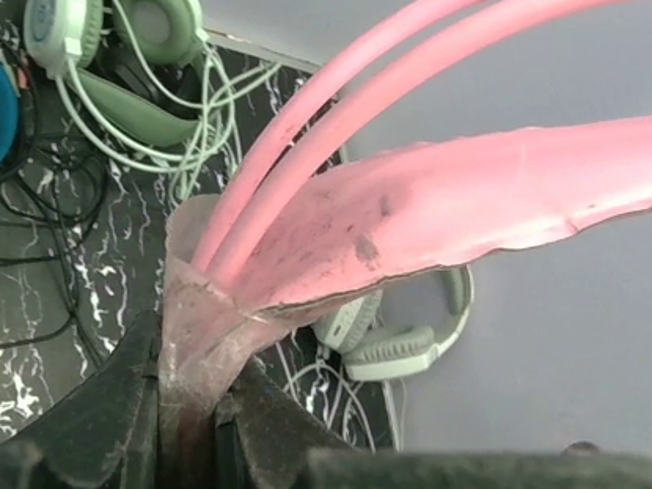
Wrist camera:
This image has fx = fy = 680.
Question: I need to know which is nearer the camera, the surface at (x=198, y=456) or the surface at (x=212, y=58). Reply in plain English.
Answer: The surface at (x=198, y=456) is closer.

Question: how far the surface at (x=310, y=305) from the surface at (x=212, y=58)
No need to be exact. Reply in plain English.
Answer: Just about 683mm.

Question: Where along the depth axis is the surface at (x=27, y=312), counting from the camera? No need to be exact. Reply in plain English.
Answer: Approximately 579mm.

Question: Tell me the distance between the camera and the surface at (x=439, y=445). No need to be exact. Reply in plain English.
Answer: Close to 918mm.

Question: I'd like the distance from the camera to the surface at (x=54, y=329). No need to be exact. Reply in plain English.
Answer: It's 594mm away.

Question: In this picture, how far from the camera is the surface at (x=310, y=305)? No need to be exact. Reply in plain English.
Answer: It's 102mm away.

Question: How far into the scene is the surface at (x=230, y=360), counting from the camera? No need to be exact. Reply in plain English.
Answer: I'd say 100mm.

